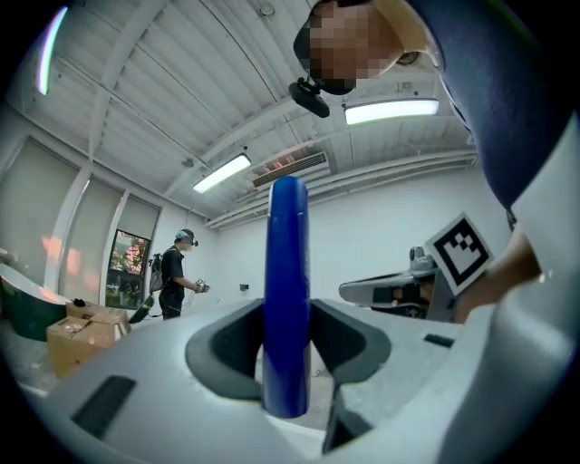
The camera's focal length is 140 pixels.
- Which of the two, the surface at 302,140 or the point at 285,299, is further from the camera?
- The surface at 302,140 is more distant.
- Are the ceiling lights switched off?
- No, they're on.
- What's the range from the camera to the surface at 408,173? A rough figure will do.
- 1.8 metres from the camera.
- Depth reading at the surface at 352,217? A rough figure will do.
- 2.2 metres, roughly.
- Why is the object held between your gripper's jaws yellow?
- It isn't yellow; it's blue.
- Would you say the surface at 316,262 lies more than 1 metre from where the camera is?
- yes
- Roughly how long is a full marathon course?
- About 42 kilometres.
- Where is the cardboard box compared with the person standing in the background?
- The cardboard box is to the left of the standing person, nearer to you.
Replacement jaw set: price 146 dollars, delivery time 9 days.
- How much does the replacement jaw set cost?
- The replacement jaw set costs 146 dollars.
